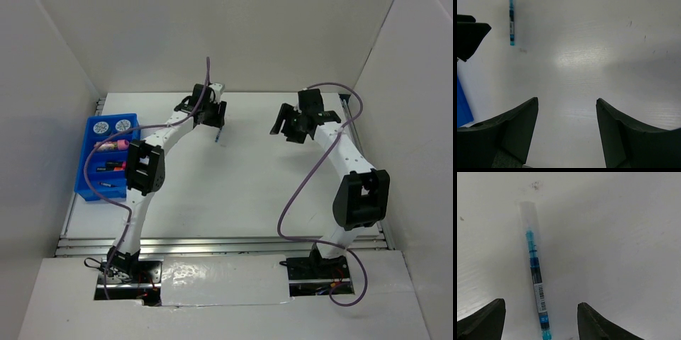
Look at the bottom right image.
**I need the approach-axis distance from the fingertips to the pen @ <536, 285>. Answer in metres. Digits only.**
0.053

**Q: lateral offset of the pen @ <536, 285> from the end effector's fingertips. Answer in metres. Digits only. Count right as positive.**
-0.006

